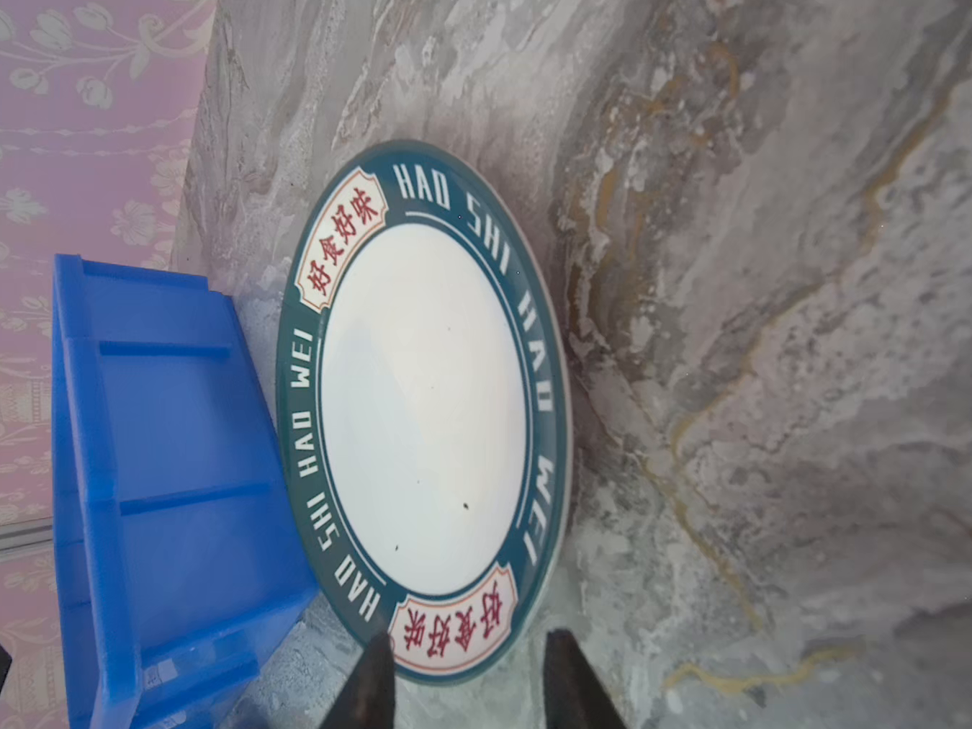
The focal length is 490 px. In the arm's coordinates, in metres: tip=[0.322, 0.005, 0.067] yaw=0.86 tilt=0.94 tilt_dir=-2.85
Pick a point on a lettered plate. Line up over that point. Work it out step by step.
Lettered plate: at (429, 410)
Where the gripper would land: (617, 577)
Error right in the image ≈ -0.075 m
Error up in the image ≈ 0.038 m
Image right, in the arm's axes = (cos(yaw), sin(yaw)) = (cos(0.86), sin(0.86)) = (0.652, 0.758)
Image up, in the arm's axes = (-sin(yaw), cos(yaw)) = (-0.758, 0.652)
Move = error right × image right + error up × image up = -0.075 × (0.652, 0.758) + 0.038 × (-0.758, 0.652) = (-0.078, -0.032) m
Goal = tip + move = (0.322, 0.005) + (-0.078, -0.032) = (0.244, -0.027) m
Distance to move = √((-0.078)² + (-0.032)²) = 0.084 m
Lined up before the move (within 0.02 m)? 0.084 ≥ 0.02, so no
